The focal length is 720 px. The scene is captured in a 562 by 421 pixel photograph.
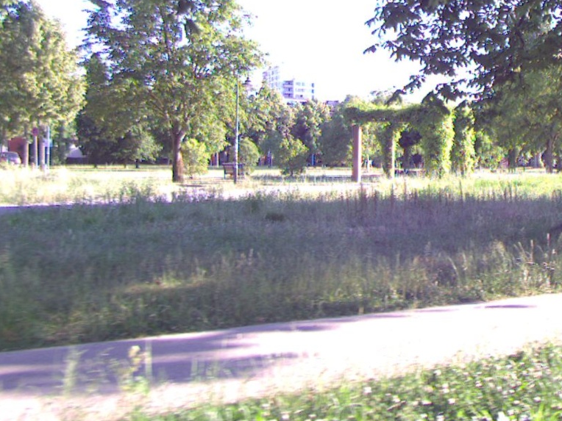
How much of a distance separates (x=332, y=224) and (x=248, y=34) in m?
22.5

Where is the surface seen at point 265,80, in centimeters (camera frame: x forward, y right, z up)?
(3273, -63, 562)

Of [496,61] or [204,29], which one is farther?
[204,29]

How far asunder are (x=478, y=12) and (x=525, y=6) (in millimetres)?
1200

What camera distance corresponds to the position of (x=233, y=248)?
8079mm

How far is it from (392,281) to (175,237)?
291 cm

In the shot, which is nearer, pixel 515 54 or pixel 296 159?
pixel 515 54

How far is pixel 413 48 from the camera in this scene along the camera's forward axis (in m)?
12.6

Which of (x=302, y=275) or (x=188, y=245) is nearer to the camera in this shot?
(x=302, y=275)

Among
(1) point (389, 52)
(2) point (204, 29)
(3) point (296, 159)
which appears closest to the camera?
(1) point (389, 52)

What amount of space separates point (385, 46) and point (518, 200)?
14.2ft

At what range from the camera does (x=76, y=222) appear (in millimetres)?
10964

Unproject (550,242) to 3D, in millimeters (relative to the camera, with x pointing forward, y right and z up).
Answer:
(8798, 3400, -395)

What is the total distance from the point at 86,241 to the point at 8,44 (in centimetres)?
4201

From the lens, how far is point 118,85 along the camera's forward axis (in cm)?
2964

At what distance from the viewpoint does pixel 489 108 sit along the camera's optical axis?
1298 centimetres

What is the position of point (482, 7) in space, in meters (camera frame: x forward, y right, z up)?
(12.06, 3.50, 3.39)

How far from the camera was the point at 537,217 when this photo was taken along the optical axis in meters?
11.5

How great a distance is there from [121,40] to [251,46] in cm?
589

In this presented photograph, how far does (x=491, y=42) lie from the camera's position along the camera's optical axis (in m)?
13.4

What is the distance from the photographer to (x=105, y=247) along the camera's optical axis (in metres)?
7.78

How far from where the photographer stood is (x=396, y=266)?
7.13 meters

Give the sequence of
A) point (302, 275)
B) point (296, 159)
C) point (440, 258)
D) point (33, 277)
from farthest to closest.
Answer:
point (296, 159), point (440, 258), point (302, 275), point (33, 277)
